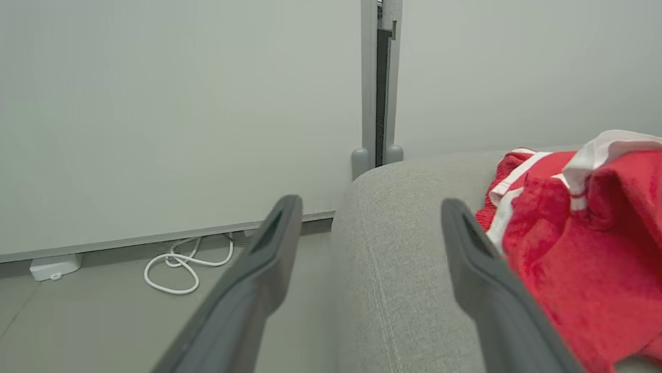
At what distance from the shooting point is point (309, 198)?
2.719ft

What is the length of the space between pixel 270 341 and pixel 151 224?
37.4 centimetres

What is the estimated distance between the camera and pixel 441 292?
284mm

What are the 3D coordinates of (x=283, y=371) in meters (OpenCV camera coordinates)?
(-0.080, 0.316, 0.612)

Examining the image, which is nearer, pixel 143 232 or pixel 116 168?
pixel 116 168

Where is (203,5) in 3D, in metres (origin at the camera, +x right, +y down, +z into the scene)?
(-0.207, -0.296, 0.601)

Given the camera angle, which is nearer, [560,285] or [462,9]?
[560,285]

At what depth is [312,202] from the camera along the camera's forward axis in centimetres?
83.6

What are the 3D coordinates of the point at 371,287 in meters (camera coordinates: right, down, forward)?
(0.038, 0.095, 0.329)

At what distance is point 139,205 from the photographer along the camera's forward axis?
30.78 inches

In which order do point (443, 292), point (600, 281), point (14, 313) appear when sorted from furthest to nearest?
point (14, 313), point (443, 292), point (600, 281)

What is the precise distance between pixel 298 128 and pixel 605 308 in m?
0.617

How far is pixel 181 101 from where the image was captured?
26.70 inches

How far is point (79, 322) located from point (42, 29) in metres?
0.536

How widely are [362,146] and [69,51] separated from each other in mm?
537

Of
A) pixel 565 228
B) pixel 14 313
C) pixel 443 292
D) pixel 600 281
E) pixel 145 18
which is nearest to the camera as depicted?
pixel 600 281

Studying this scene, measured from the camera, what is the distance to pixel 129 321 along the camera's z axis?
2.381 ft

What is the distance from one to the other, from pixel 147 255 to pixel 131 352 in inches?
10.57

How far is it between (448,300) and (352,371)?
0.353 feet

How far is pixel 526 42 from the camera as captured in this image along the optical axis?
0.685 m

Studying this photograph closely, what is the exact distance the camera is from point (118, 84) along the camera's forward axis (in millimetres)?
650

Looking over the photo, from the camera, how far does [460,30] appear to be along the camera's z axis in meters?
0.661

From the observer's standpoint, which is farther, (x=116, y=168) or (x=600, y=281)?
(x=116, y=168)
